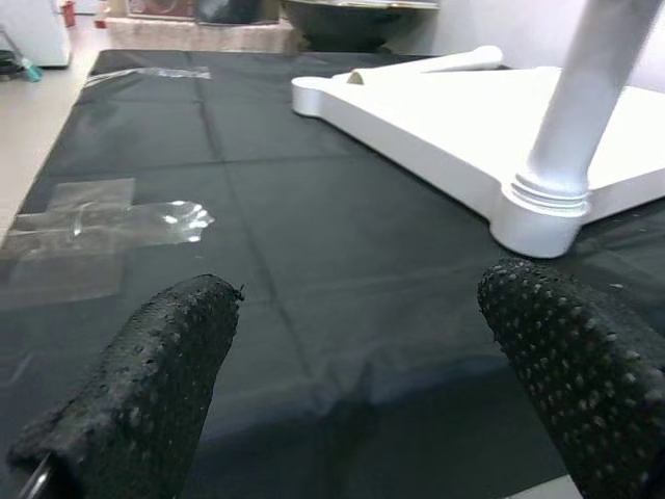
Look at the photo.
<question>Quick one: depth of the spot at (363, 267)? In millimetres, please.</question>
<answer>255mm</answer>
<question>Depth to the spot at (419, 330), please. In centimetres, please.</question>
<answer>22cm</answer>
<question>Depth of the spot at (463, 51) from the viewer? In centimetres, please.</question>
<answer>102cm</answer>
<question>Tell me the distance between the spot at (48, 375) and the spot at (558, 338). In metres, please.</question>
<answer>0.19m</answer>
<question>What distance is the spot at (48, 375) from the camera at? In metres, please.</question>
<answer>0.17m</answer>
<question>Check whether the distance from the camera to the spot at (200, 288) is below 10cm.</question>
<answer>yes</answer>
